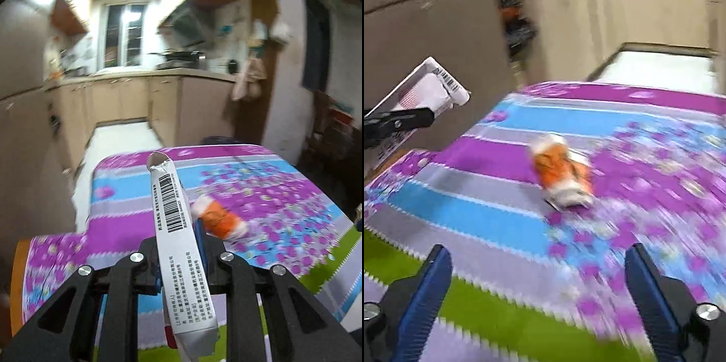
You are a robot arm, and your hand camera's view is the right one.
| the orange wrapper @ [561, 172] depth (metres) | 0.32 |
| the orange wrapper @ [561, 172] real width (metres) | 0.05 |
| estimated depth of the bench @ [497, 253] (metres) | 0.28 |
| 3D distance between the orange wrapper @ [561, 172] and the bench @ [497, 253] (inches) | 4 |
